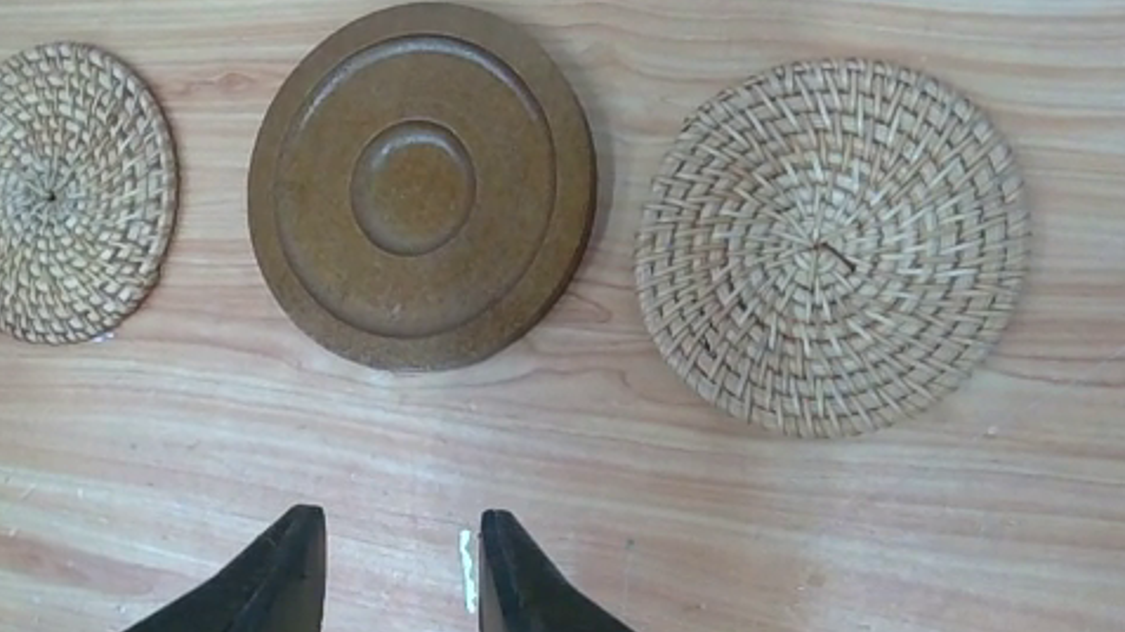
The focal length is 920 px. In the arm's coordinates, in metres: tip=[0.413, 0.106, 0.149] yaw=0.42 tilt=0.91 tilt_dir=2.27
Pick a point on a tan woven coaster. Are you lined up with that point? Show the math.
Tan woven coaster: pixel (833, 241)
Spot straight below the gripper: (565, 477)
Error right in the image ≈ 0.073 m
Error up in the image ≈ 0.065 m
Image right, in the arm's axes = (cos(yaw), sin(yaw)) = (cos(0.42), sin(0.42)) = (0.913, 0.408)
Image up, in the arm's axes = (-sin(yaw), cos(yaw)) = (-0.408, 0.913)
Move = error right * image right + error up * image up = 0.073 * (0.913, 0.408) + 0.065 * (-0.408, 0.913) = (0.040, 0.089) m
New position = tip + move = (0.413, 0.106) + (0.040, 0.089) = (0.453, 0.195) m
Distance to move = sqrt(0.040^2 + 0.089^2) = 0.098 m
Lined up (within 0.02 m)? 0.098 >= 0.02, so no
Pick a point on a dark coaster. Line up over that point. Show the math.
Dark coaster: pixel (420, 182)
Spot straight below the gripper: (565, 477)
Error right in the image ≈ -0.043 m
Error up in the image ≈ 0.088 m
Image right, in the arm's axes = (cos(yaw), sin(yaw)) = (cos(0.42), sin(0.42)) = (0.913, 0.408)
Image up, in the arm's axes = (-sin(yaw), cos(yaw)) = (-0.408, 0.913)
Move = error right * image right + error up * image up = -0.043 * (0.913, 0.408) + 0.088 * (-0.408, 0.913) = (-0.075, 0.063) m
New position = tip + move = (0.413, 0.106) + (-0.075, 0.063) = (0.338, 0.169) m
Distance to move = sqrt((-0.075)^2 + 0.063^2) = 0.098 m
Already lined up (within 0.02 m)? 0.098 >= 0.02, so no
